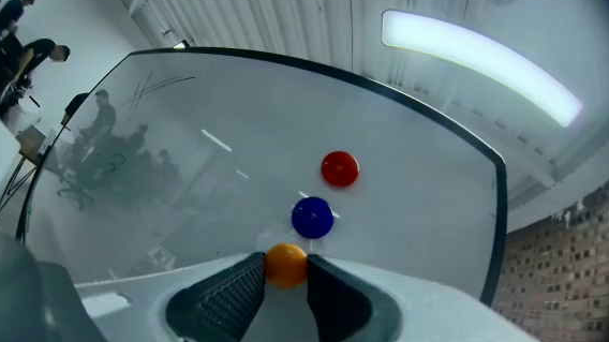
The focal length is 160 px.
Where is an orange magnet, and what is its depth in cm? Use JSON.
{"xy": [285, 264], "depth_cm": 9.8}
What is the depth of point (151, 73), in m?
0.246
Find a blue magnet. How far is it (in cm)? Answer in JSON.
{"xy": [311, 217], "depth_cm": 10.2}
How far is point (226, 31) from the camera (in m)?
1.487
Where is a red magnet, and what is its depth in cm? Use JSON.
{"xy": [340, 168], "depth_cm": 11.1}
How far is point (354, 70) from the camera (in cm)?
121.0
